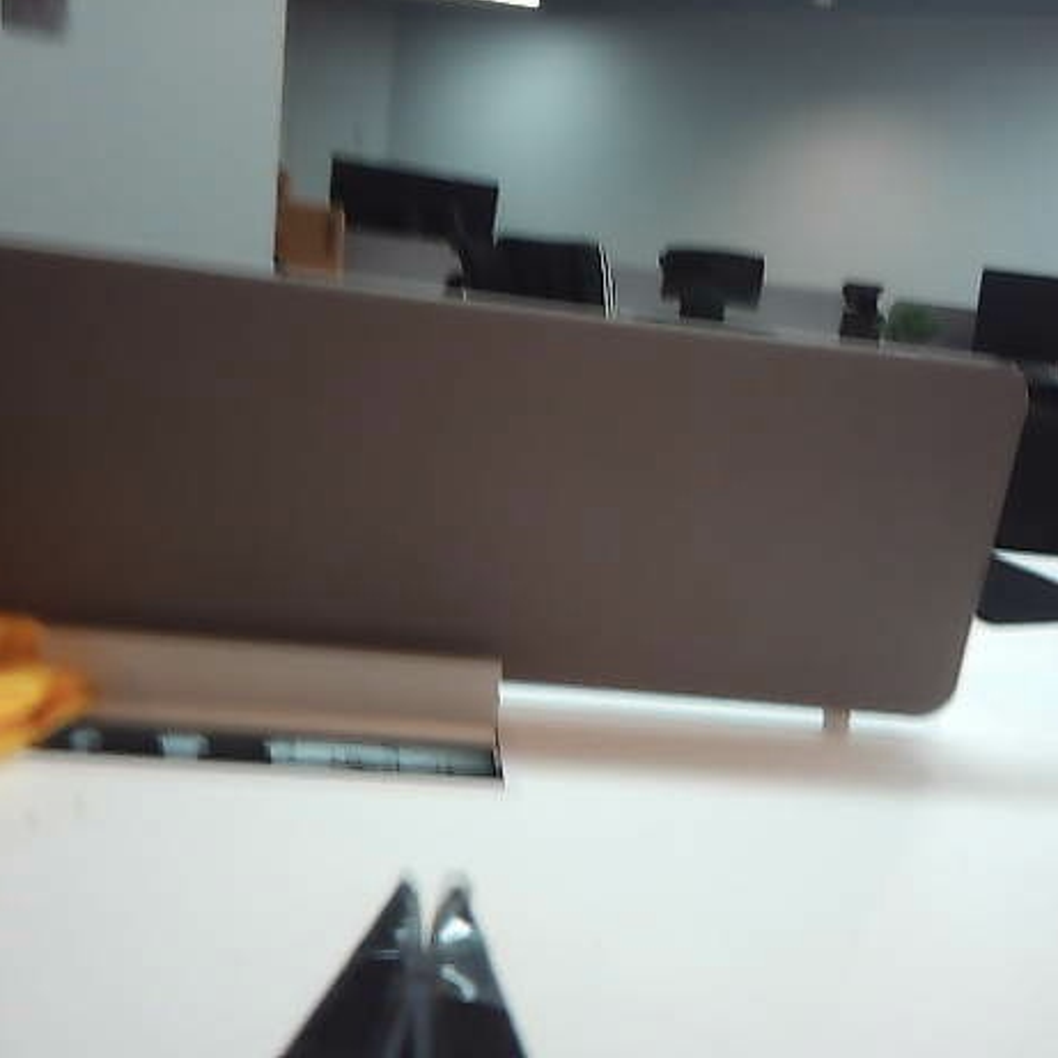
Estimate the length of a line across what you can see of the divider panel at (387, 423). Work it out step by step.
Physical size ≈ 29.1 cm
Edges: (361, 644), (403, 298)
Size in pixels = √((403 − 361)² + (644 − 298)²) = 349 px
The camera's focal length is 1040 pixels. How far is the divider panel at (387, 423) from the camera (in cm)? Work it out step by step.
Distance = focal length × physical size ÷ size in pixels = 1040 × 29.1 ÷ 349 = 86.7 cm
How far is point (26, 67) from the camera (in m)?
2.058
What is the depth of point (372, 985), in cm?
8.5
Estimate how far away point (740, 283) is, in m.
3.121
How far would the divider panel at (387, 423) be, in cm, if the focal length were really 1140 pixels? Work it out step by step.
Distance = focal length × physical size ÷ size in pixels = 1140 × 29.1 ÷ 349 = 95.1 cm
